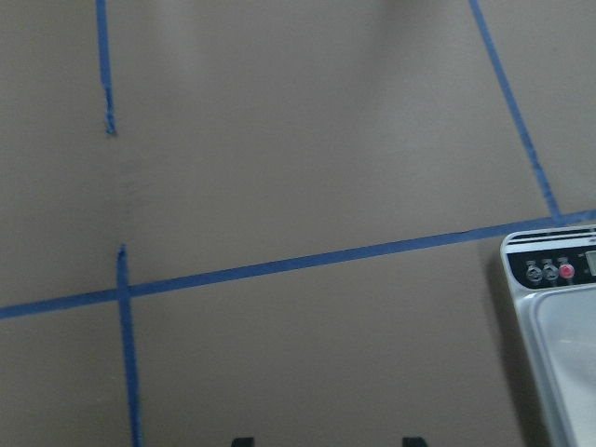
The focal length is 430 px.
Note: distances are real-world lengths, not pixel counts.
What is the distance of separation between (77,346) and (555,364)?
396mm

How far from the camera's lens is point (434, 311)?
0.370 m

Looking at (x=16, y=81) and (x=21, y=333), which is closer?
(x=21, y=333)

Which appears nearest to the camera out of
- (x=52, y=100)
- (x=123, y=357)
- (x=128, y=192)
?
(x=123, y=357)

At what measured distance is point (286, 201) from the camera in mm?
398

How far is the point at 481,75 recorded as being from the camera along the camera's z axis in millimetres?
428

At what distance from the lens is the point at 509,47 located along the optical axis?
1.430ft

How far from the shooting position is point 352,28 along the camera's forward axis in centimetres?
44.5

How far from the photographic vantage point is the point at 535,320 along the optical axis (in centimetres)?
35.7

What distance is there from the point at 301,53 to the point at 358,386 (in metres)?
0.320

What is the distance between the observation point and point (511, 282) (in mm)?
364

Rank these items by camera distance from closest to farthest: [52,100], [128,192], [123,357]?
[123,357] < [128,192] < [52,100]

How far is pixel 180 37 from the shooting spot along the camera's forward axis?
0.446 meters

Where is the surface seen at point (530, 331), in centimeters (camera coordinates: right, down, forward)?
(19.4, 8.9, 36.1)

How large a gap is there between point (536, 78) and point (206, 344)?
402 millimetres

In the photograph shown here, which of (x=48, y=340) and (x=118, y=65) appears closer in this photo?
(x=48, y=340)

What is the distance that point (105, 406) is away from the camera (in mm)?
356

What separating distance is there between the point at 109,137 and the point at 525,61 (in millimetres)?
417

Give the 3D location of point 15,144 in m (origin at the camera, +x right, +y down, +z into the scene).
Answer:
(-0.274, -0.079, 0.418)

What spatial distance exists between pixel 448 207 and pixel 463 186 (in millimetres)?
25

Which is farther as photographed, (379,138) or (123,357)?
(379,138)

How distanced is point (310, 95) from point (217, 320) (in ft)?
0.759

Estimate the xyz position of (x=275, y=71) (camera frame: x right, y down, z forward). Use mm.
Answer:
(-23, -155, 433)
